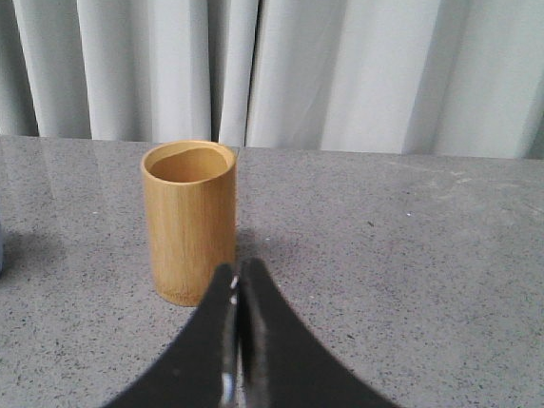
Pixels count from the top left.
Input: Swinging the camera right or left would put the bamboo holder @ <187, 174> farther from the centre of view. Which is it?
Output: Right
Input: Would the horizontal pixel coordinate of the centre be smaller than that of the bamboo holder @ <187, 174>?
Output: No
